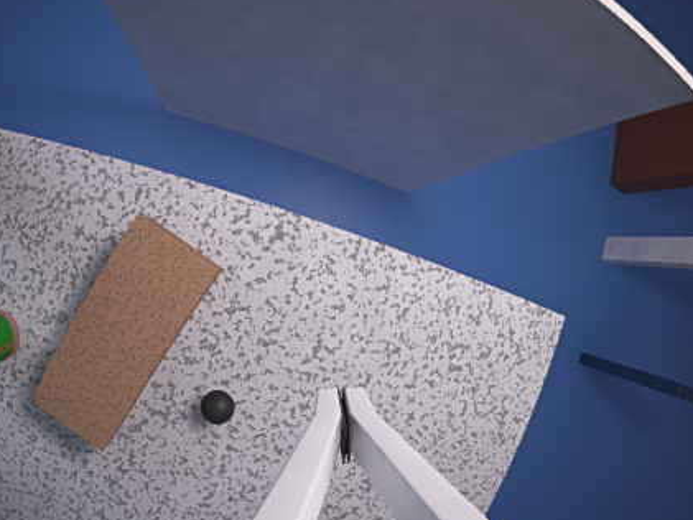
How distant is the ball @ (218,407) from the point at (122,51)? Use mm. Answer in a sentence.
A straight line from the point at (122,51) to the ball @ (218,407) would be 1415 mm long.
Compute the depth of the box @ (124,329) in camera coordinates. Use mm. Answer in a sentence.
The camera sees the box @ (124,329) at a depth of 359 mm.
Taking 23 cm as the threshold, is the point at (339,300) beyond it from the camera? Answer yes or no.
yes
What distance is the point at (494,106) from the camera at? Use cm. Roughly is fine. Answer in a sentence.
The point at (494,106) sits 69 cm from the camera.
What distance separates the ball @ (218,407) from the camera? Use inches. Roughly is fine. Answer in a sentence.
The ball @ (218,407) has a depth from the camera of 16 in.
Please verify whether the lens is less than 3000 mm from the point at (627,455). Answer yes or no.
yes
